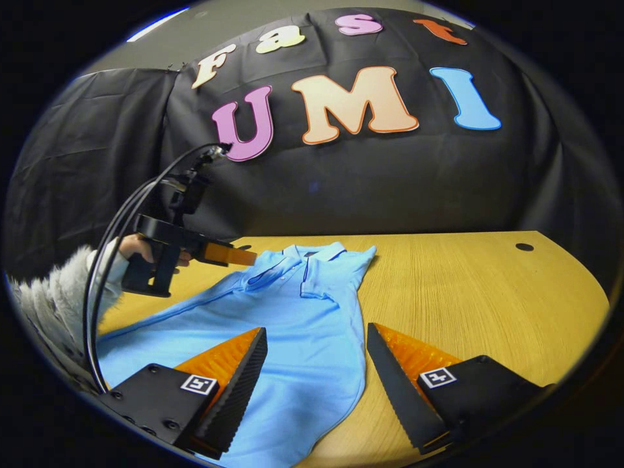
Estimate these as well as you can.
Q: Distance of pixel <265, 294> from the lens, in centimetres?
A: Approx. 37.2 centimetres.
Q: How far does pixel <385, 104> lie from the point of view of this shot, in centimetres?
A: Approx. 48.9 centimetres.
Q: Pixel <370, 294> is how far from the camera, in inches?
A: Approx. 12.7 inches.
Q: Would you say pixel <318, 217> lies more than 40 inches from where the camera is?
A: Nope.
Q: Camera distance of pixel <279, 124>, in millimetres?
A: Approx. 619 millimetres.
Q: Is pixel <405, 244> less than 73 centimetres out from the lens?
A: Yep.
